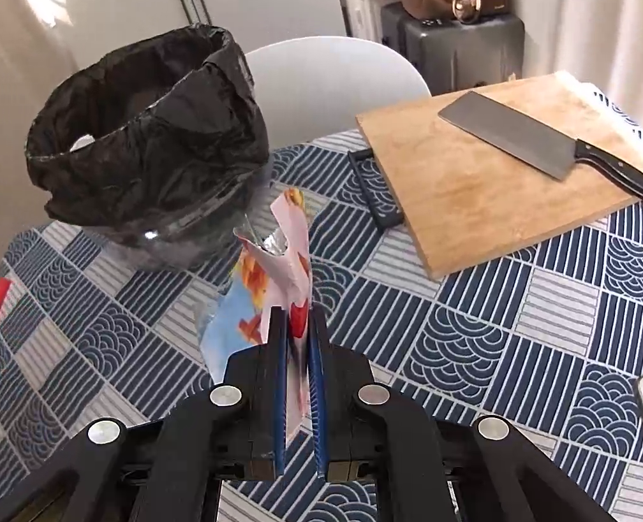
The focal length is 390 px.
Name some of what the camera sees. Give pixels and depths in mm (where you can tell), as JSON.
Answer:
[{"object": "white chair", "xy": [334, 79], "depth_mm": 562}, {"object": "cleaver", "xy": [538, 146], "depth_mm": 387}, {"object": "wooden cutting board", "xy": [500, 181], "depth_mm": 377}, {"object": "crumpled colourful snack wrapper", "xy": [270, 283]}, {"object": "bin", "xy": [149, 143], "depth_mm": 253}]

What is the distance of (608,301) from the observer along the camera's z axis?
0.295 m

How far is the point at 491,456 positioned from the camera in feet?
0.195

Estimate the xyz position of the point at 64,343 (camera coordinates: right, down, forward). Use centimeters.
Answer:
(-28.9, 10.2, 37.2)

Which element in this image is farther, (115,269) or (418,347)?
(115,269)

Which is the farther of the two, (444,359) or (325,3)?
(325,3)

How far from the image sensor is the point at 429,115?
0.456 metres

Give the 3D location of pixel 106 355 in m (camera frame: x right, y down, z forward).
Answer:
(-0.218, 0.104, 0.356)

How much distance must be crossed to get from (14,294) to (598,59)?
126.7cm

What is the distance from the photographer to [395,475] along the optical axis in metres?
0.056

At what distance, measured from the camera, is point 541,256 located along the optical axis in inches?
13.36

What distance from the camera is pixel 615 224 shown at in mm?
337

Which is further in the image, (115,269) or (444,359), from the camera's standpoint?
(115,269)

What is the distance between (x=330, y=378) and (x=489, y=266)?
0.302m

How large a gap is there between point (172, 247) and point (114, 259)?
138 mm

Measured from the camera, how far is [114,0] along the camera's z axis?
0.967 metres

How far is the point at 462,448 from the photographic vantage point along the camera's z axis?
6.8cm

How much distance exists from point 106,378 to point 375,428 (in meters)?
0.360
